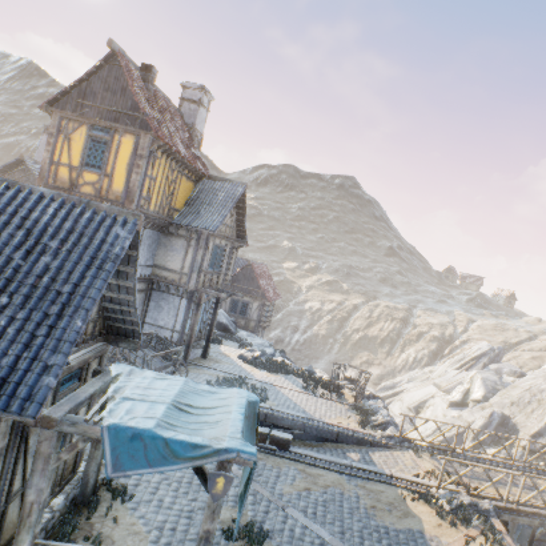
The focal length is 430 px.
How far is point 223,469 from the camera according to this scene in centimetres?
701

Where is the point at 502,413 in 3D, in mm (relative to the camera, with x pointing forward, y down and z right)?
(35008, 12446, 20318)

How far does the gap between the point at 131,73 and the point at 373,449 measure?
18179 millimetres

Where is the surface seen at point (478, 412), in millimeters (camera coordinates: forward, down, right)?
(38457, 13449, 19863)

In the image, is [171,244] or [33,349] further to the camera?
[171,244]

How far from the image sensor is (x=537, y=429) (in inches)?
1254

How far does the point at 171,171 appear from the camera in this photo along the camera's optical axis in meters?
20.3

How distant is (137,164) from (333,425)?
13.4 meters

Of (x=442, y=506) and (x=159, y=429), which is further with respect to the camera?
(x=442, y=506)

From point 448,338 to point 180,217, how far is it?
187 ft

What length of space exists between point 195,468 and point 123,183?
13600 mm

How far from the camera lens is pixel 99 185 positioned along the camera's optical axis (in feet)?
59.4

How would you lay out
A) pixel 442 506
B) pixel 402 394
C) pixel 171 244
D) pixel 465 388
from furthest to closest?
pixel 402 394
pixel 465 388
pixel 171 244
pixel 442 506

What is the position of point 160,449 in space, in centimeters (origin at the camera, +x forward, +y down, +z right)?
(694, 283, -175)

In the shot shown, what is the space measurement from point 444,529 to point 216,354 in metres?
17.2

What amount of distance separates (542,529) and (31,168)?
32.1 metres

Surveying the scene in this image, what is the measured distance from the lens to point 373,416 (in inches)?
794

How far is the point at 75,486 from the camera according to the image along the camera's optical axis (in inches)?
384

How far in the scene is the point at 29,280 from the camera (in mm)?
7256

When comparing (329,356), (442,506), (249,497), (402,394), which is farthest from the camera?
(329,356)

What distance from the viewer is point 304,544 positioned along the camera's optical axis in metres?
9.74

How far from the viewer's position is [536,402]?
35.1 metres

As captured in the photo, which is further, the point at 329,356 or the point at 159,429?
the point at 329,356
